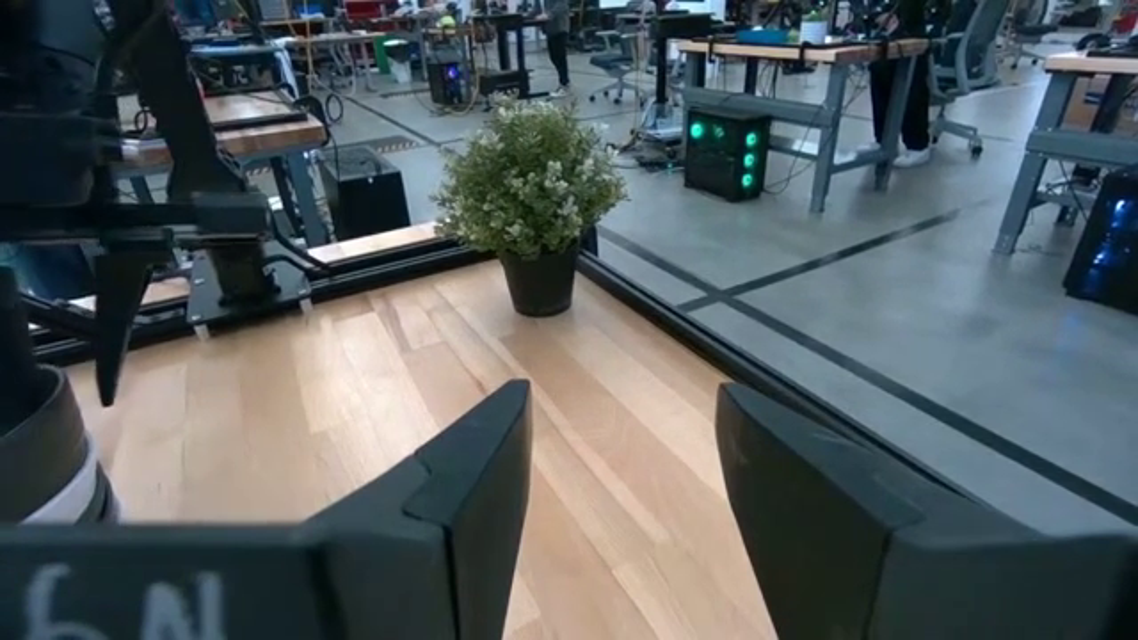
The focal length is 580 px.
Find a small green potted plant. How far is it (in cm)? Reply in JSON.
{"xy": [530, 187], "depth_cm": 52.3}
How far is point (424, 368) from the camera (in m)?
0.551
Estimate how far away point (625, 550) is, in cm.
35.8
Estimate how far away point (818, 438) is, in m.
0.079
